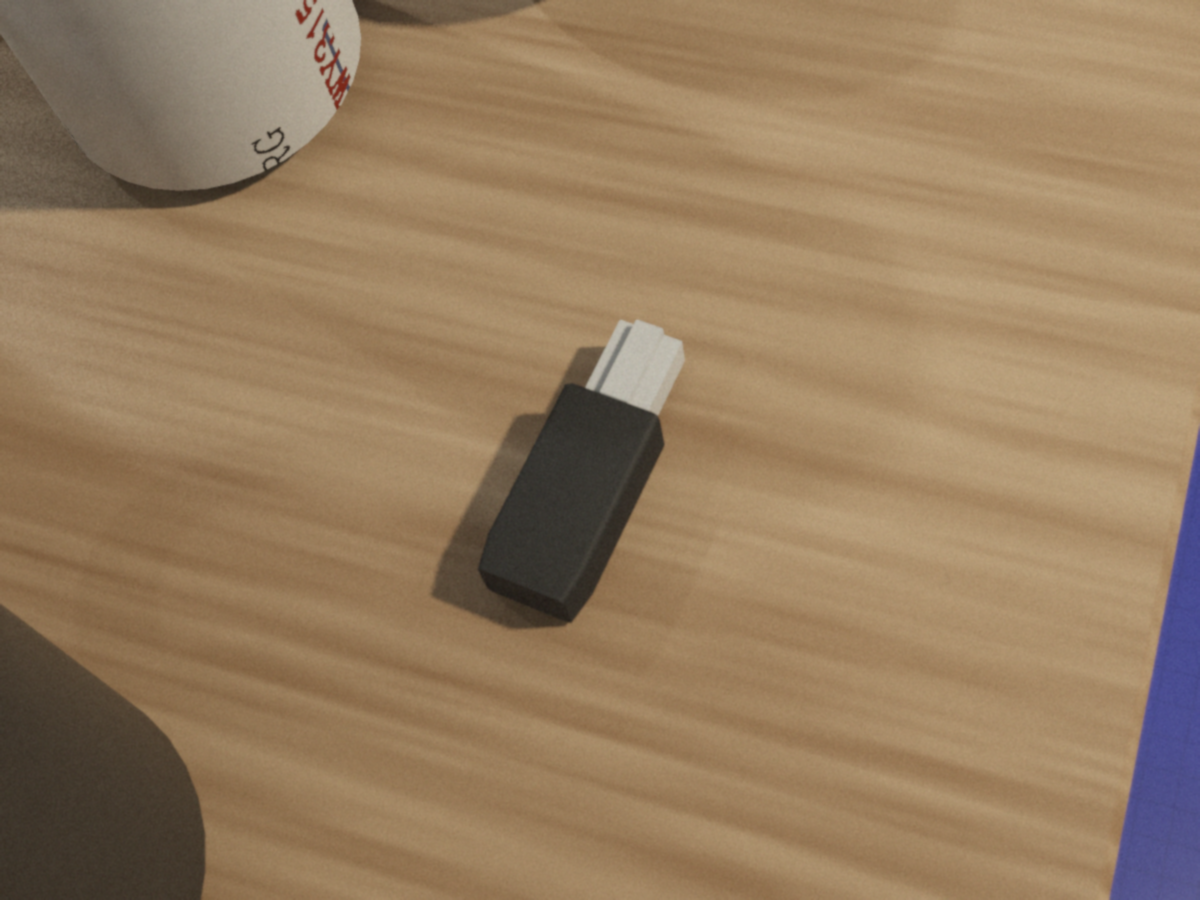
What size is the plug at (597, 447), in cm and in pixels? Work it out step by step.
Actual size ≈ 5.2 cm
Edge pixels: (521, 602), (658, 327)
Size in pixels = √((658 − 521)² + (602 − 327)²) = 307 px
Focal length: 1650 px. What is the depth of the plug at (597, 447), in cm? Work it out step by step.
Depth = focal length × actual size ÷ size in pixels = 1650 × 5.2 ÷ 307 = 27.9 cm
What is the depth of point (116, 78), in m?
0.28
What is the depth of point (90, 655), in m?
0.28
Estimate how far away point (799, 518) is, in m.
0.27
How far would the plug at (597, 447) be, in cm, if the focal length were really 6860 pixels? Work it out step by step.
Depth = focal length × actual size ÷ size in pixels = 6860 × 5.2 ÷ 307 = 116.2 cm
